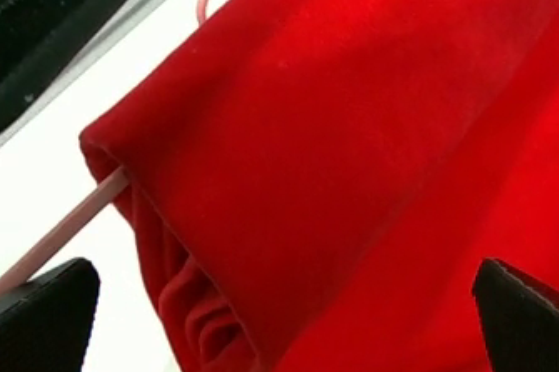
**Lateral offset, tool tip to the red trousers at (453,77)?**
Right: 4.8 centimeters

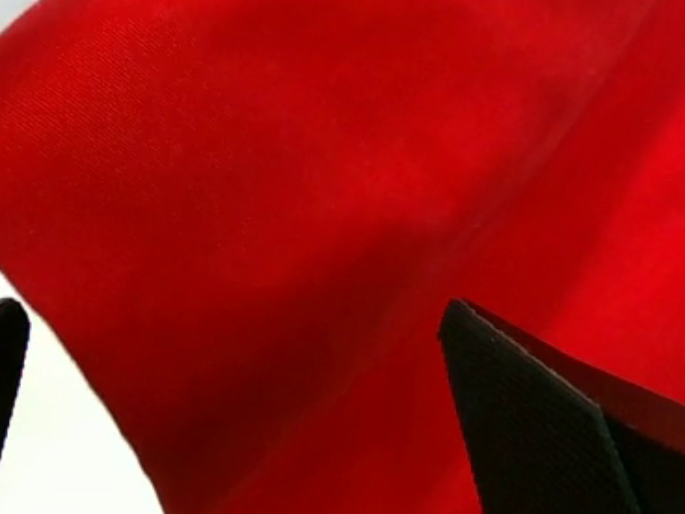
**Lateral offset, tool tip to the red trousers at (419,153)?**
Right: 3.8 centimeters

